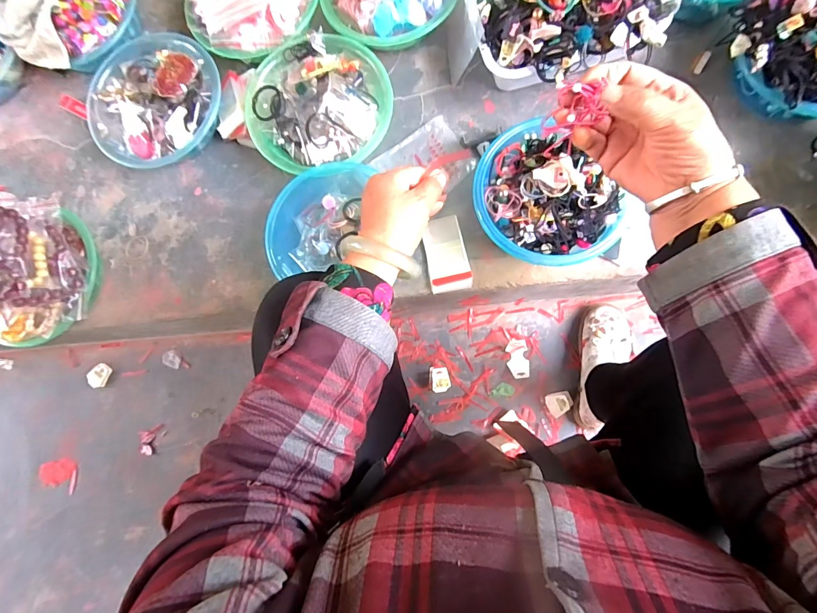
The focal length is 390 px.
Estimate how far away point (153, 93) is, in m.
0.628
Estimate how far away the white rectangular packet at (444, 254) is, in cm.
63.7
